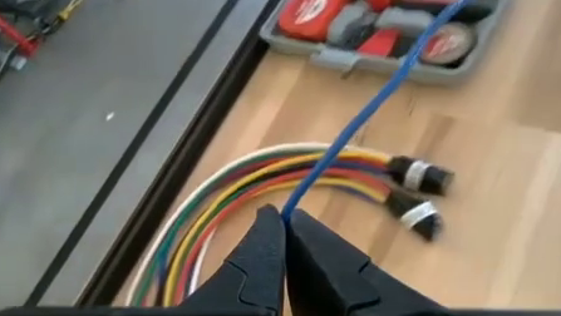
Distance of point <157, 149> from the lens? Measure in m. 1.619
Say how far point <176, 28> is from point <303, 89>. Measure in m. 1.811
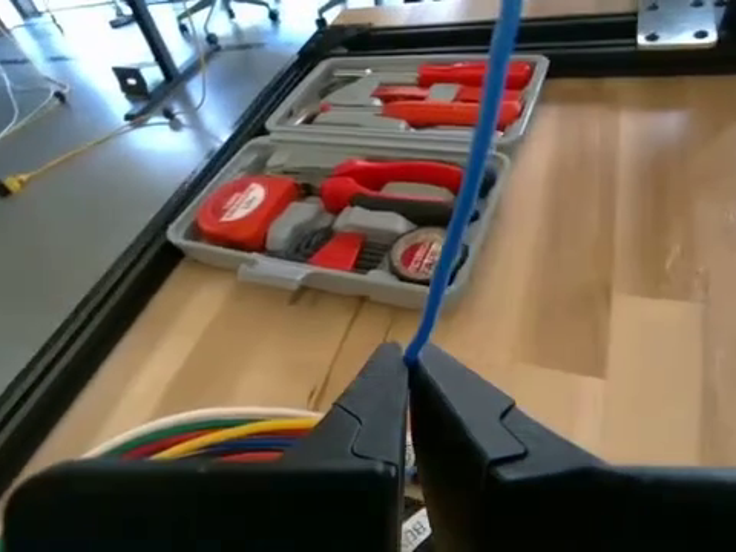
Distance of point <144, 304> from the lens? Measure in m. 0.315
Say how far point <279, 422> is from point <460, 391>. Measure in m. 0.170
